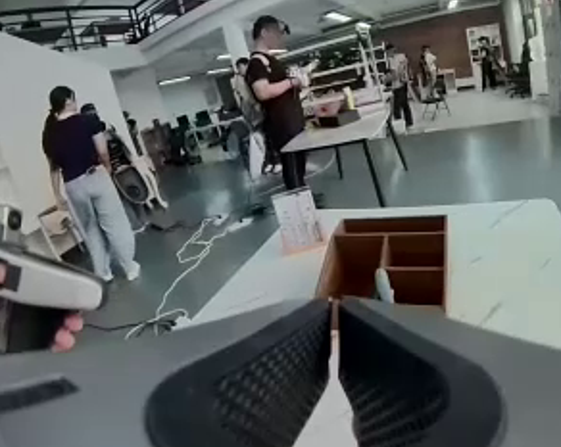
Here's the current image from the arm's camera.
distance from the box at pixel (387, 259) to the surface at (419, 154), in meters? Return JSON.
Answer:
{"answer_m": 3.20}
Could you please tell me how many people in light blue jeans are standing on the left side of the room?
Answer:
Just one
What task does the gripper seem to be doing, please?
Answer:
It seems to be handling a small item at the divided organizer on the table.
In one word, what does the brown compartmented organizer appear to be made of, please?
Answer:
Wood
